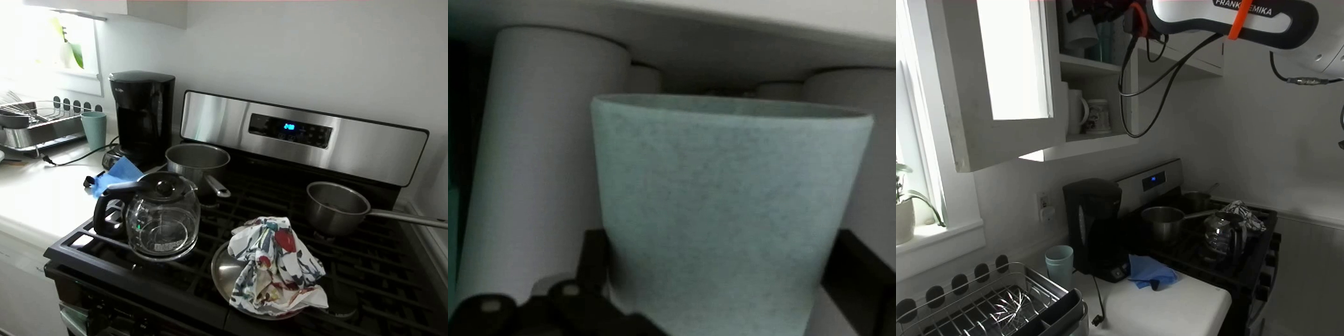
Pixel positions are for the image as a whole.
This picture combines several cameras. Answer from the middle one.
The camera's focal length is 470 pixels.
I want to know how far the pale green-grey speckled cup at (730, 197) is from the camera. Round it.

About 12 cm.

How far is the point at (694, 318) from where the picture was taken? Round it.

About 13 cm.

Compare the depth of the point at (521, 314) and the point at (777, 47); which is closer to the camera?

The point at (521, 314).

So how far away from us is the point at (871, 149) in this picture? Round it.

About 23 cm.

Can you measure the point at (884, 122) to the pale green-grey speckled cup at (730, 197)? Round it.

About 14 cm.

Is the point at (863, 34) farther from the camera than the point at (611, 310), or is it the other way around?

The point at (863, 34).

Give me the depth of the point at (884, 122). Round it.

About 23 cm.

